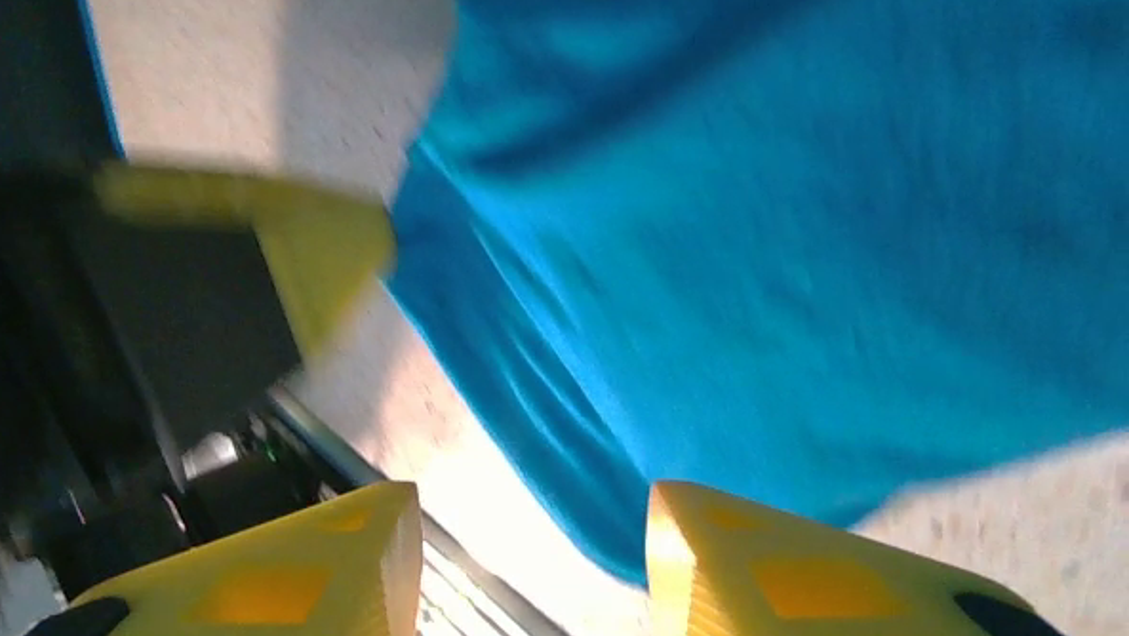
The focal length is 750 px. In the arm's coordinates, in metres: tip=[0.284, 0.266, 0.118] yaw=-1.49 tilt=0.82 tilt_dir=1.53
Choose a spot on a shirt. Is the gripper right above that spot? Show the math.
Shirt: at (806, 120)
Spot straight below the gripper: (862, 292)
Gap right in the image ≈ -0.015 m
Gap up in the image ≈ 0.033 m
Image right, in the arm's axes = (cos(yaw), sin(yaw)) = (cos(-1.49), sin(-1.49)) = (0.081, -0.997)
Image up, in the arm's axes = (-sin(yaw), cos(yaw)) = (0.997, 0.081)
Move = gap right * image right + gap up * image up = -0.015 * (0.081, -0.997) + 0.033 * (0.997, 0.081) = (0.032, 0.018) m
Goal = tip + move = (0.284, 0.266) + (0.032, 0.018) = (0.316, 0.284) m
Distance to move = sqrt(0.032^2 + 0.018^2) = 0.037 m
Lined up (within 0.02 m)? 0.037 >= 0.02, so no
